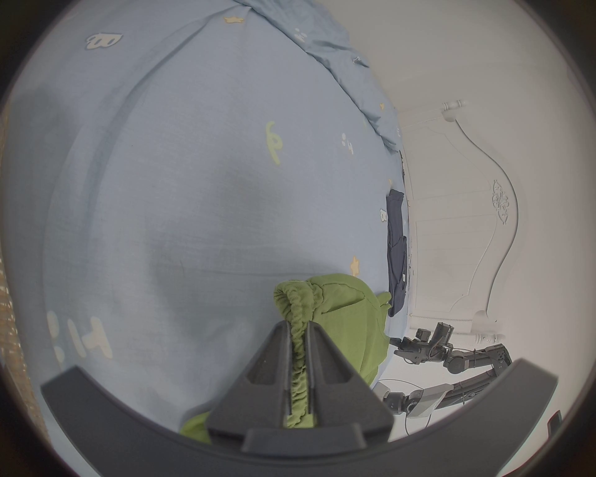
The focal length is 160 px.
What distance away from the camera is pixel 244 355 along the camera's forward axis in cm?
11.7

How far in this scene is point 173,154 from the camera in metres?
0.088

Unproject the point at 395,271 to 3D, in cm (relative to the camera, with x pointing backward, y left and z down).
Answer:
(-47.1, -31.7, 10.7)

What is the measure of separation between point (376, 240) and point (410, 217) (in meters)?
0.671

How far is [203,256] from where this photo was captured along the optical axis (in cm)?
10.4

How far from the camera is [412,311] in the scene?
74.1cm

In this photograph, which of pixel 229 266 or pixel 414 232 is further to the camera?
pixel 414 232

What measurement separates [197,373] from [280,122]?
0.256 meters

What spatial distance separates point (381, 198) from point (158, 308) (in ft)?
1.655

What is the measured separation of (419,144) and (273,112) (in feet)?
3.651

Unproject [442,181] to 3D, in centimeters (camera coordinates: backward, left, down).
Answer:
(-68.5, -81.5, -32.5)

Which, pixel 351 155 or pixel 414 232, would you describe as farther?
pixel 414 232

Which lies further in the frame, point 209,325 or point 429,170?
point 429,170

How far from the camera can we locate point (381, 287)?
37.9cm

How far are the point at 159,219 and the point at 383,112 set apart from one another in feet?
2.257

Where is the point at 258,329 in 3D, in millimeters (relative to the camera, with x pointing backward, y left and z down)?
(-131, 35, 81)

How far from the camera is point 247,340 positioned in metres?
0.122

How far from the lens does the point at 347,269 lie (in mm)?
248

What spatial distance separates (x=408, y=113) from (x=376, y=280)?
1256mm

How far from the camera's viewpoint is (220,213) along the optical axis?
0.377ft

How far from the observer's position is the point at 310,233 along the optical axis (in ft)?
0.618

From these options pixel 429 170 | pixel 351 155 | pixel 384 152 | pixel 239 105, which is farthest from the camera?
pixel 429 170

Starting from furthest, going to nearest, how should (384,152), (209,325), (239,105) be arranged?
(384,152), (239,105), (209,325)
